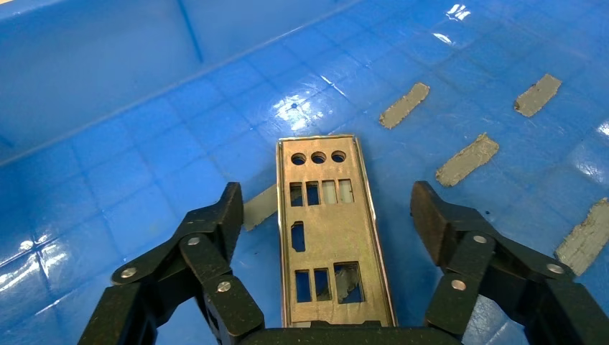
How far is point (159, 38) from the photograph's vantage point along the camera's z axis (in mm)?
201

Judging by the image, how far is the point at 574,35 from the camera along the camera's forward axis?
0.25 metres

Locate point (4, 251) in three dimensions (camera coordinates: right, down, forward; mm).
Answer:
(-160, 40, 165)

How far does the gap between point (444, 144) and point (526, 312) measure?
11.4 centimetres

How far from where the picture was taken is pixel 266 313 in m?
0.15

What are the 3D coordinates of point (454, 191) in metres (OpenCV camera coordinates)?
(0.084, 0.008, 0.175)

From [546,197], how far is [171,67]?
0.814 ft

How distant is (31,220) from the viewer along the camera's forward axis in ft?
0.57

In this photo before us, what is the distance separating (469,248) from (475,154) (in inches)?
4.06

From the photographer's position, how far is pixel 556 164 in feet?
0.60

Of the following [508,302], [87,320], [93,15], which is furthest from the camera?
[93,15]

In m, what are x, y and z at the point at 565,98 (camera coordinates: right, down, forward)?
(0.178, -0.053, 0.211)

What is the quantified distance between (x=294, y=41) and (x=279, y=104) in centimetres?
7.2

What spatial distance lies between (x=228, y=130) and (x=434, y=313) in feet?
0.54

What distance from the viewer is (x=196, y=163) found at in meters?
0.19

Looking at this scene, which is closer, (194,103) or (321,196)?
(321,196)

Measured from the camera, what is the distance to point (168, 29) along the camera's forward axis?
201mm

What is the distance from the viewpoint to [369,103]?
0.700 feet

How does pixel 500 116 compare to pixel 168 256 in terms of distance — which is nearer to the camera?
pixel 168 256

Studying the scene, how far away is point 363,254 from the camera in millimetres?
152

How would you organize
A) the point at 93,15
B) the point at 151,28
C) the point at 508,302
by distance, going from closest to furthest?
the point at 508,302
the point at 93,15
the point at 151,28

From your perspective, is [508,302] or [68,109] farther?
[68,109]
